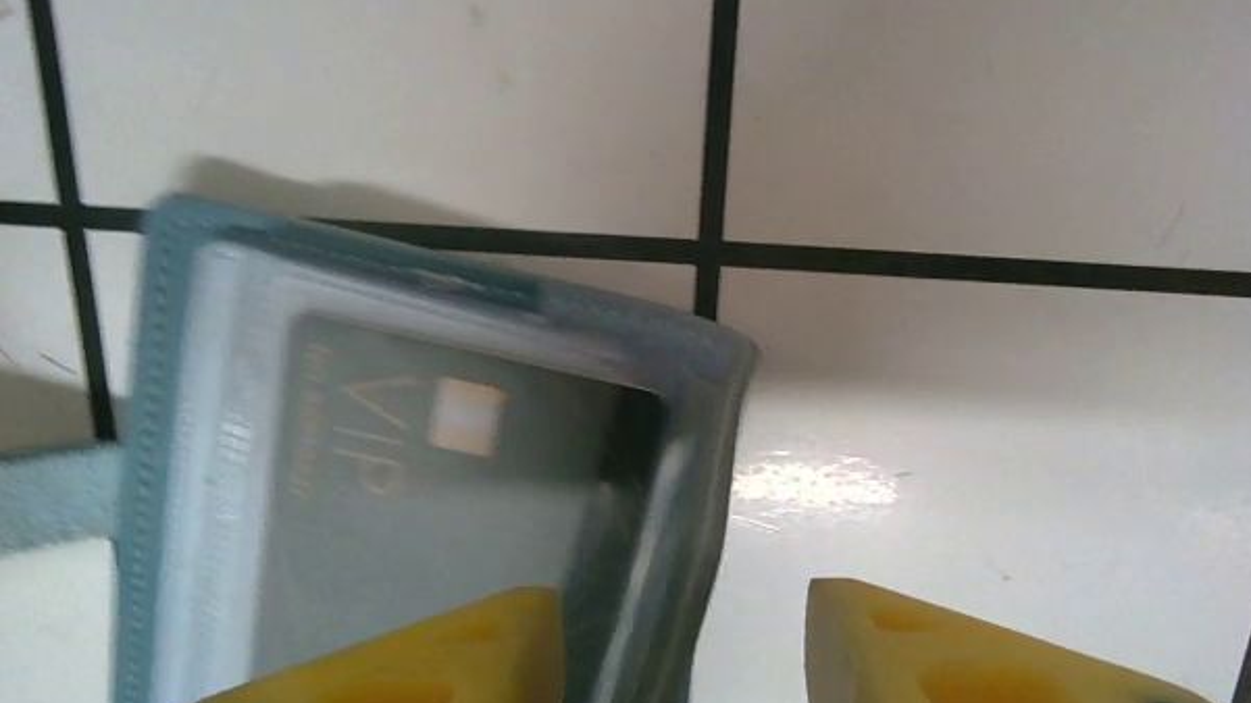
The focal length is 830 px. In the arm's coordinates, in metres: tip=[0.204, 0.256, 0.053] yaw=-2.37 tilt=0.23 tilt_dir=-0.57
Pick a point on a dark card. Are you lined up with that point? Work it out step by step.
Dark card: pixel (427, 462)
Spot straight below the gripper: (690, 519)
Gap right in the picture: about -0.039 m
Gap up in the picture: about 0.009 m
Picture right, in the arm's axes = (cos(yaw), sin(yaw)) = (cos(-2.37), sin(-2.37)) = (-0.717, -0.697)
Picture up, in the arm's axes = (-sin(yaw), cos(yaw)) = (0.697, -0.717)
Move = gap right * picture right + gap up * picture up = -0.039 * (-0.717, -0.697) + 0.009 * (0.697, -0.717) = (0.034, 0.021) m
Target = tip + move = (0.204, 0.256) + (0.034, 0.021) = (0.238, 0.277) m
Distance to move = sqrt(0.034^2 + 0.021^2) = 0.040 m
Lined up (within 0.02 m)? 0.040 >= 0.02, so no
